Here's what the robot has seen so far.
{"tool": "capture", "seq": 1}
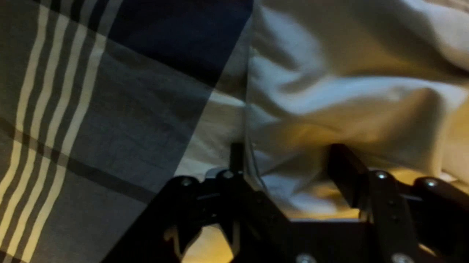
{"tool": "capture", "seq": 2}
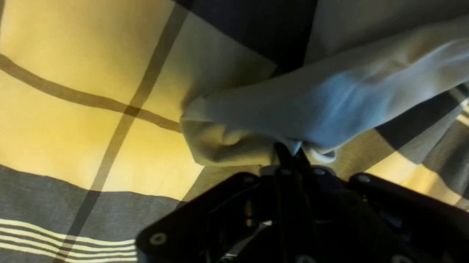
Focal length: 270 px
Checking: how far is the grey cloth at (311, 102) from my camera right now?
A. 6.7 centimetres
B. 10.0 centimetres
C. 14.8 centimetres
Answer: C
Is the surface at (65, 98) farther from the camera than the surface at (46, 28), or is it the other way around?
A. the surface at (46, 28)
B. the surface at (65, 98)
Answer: B
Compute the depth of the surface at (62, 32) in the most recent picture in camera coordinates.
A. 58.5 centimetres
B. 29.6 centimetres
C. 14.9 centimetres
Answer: C
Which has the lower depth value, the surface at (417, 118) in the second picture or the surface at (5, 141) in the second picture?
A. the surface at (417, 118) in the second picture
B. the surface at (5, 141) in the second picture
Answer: B
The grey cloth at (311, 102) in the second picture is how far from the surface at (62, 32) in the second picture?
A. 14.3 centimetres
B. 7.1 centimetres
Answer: A
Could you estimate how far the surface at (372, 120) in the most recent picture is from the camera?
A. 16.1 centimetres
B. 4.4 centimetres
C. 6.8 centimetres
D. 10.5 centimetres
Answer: A
